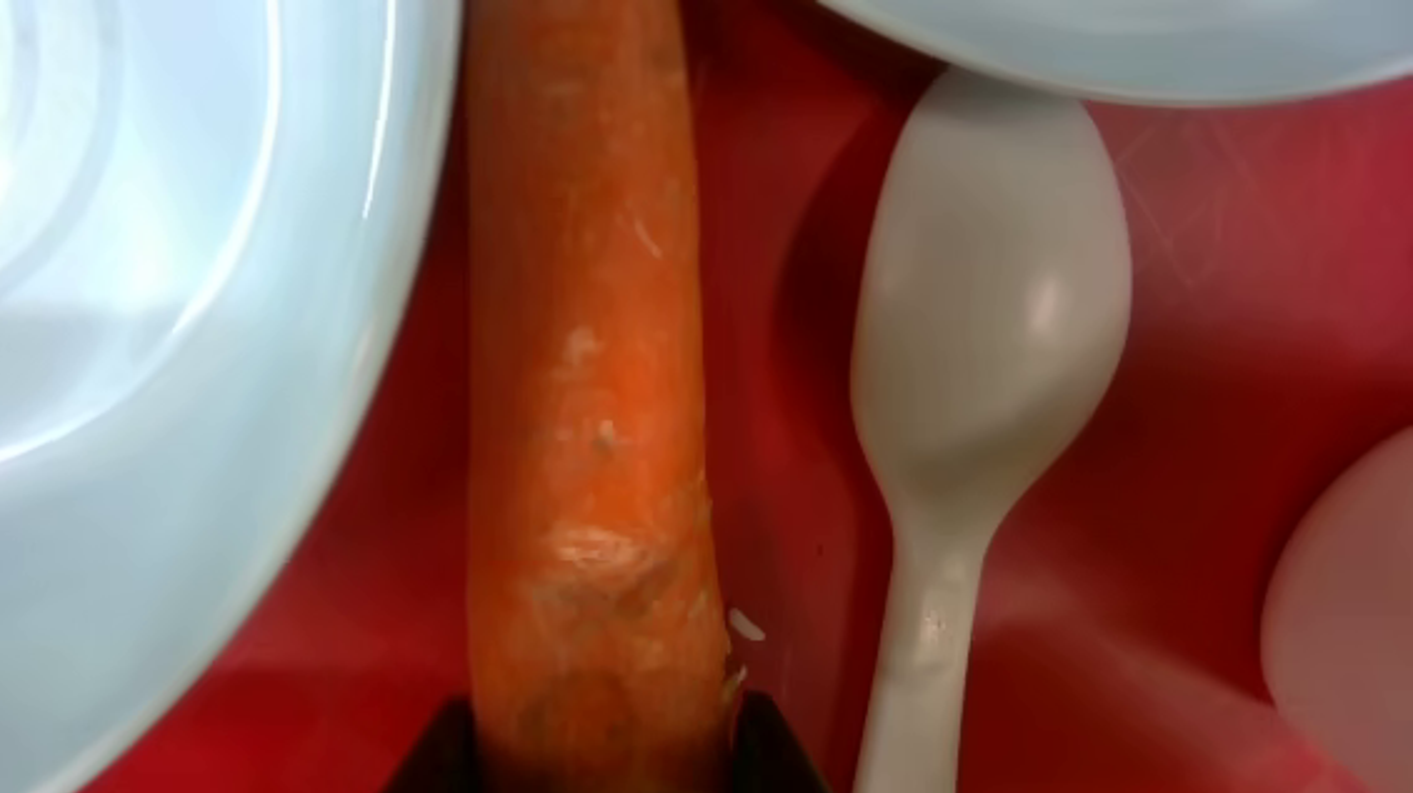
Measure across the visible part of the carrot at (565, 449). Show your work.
True size ≈ 2.2 cm
Edges: (470, 450), (703, 449)
Apparent size = √((703 - 470)² + (450 - 449)²) = 233 px
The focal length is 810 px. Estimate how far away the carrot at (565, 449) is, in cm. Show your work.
Depth = focal length · true size / apparent size = 810 · 2.2 / 233 = 7.6 cm
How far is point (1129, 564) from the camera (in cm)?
11.5
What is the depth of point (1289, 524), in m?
0.118
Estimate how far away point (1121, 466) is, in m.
0.109
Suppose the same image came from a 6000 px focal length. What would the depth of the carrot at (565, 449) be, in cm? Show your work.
Depth = focal length · true size / apparent size = 6000 · 2.2 / 233 = 56.7 cm
